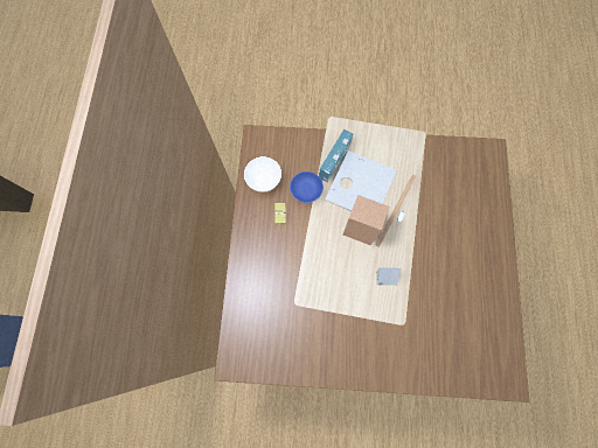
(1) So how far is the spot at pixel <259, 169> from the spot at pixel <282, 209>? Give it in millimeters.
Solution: 146 millimetres
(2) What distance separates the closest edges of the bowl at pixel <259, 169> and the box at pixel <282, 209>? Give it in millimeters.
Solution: 39 millimetres
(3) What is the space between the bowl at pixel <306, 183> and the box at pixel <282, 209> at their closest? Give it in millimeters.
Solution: 30 millimetres
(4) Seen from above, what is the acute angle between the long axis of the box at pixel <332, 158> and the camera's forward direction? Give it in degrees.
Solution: 31 deg
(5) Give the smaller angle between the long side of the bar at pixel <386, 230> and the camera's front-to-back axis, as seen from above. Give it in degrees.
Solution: 30 deg
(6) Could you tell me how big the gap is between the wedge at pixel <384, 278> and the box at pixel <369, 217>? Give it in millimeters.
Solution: 76 millimetres
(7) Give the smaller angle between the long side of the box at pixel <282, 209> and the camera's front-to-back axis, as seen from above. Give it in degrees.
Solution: 0 deg
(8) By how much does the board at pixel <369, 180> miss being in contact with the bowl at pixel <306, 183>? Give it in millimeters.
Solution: 20 millimetres
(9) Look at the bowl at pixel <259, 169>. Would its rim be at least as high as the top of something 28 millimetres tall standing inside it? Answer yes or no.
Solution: yes
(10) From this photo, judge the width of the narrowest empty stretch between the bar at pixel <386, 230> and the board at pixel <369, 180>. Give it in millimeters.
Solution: 33 millimetres
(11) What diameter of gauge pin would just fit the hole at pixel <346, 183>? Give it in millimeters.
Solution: 40 millimetres
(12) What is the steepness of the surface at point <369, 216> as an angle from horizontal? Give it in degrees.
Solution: 0 deg
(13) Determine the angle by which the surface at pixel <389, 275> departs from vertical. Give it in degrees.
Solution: 34 deg
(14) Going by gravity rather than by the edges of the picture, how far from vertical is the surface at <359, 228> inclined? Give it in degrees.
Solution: 1 deg
